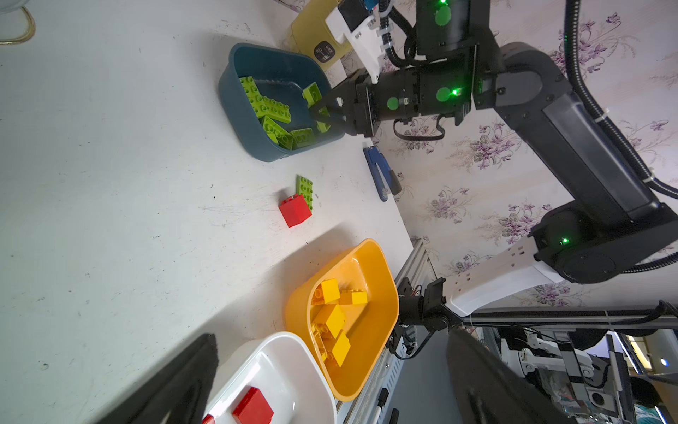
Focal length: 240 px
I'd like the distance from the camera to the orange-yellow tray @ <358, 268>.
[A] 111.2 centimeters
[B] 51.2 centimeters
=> B
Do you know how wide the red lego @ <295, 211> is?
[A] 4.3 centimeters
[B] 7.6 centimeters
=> A
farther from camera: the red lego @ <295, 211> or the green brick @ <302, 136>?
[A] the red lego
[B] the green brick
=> B
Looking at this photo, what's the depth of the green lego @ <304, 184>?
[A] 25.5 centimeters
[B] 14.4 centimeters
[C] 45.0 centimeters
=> C
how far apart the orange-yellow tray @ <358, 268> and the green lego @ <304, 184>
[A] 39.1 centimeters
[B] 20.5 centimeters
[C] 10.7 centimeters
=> B
